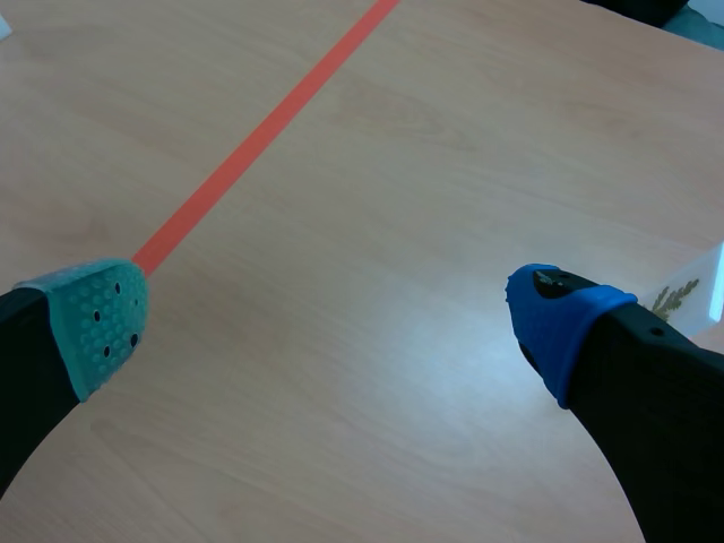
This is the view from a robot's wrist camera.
Query: Quick one: depth of the spot at pixel (458, 477)? [cm]
Result: About 26.2 cm.
Query: What's the depth of the spot at pixel (79, 379) in this frame? [cm]
Result: The camera is 8.9 cm from the spot at pixel (79, 379).
Query: quick q: the spot at pixel (470, 425) under 60 cm from the cam?
Result: yes
Query: Tell me how much more distant the spot at pixel (364, 319) is than the spot at pixel (65, 384). [cm]
Result: The spot at pixel (364, 319) sits 21.9 cm further back.
Query: How far off is the spot at pixel (411, 524) from whoever took this picture? [cm]
Result: Maybe 24.9 cm.
Query: Say the depth of the spot at pixel (221, 415). [cm]
Result: The camera is 26.8 cm from the spot at pixel (221, 415).
Query: how far between the spot at pixel (470, 425) and the spot at pixel (79, 379)
[cm]
Result: My estimate is 23.7 cm.
